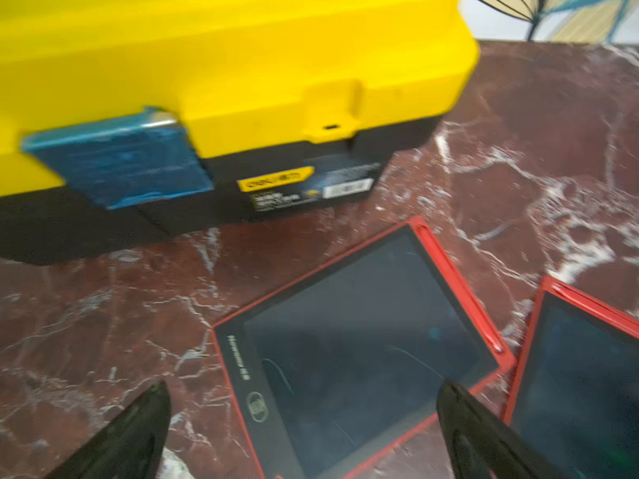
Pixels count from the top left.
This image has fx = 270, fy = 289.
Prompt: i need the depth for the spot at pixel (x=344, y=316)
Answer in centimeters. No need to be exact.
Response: About 24 cm.

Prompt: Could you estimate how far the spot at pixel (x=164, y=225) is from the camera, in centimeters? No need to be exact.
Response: About 22 cm.

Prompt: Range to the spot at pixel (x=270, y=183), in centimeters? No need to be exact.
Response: About 20 cm.

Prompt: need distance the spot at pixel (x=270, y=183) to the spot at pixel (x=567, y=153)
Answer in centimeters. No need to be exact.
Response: About 33 cm.

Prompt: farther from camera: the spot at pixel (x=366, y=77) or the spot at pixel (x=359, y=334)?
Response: The spot at pixel (x=359, y=334).

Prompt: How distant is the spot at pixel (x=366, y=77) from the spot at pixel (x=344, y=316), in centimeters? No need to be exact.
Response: About 18 cm.

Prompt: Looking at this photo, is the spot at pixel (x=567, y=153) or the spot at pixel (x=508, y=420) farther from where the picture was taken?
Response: The spot at pixel (x=567, y=153).

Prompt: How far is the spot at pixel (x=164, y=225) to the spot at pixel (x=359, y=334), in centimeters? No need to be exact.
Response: About 19 cm.

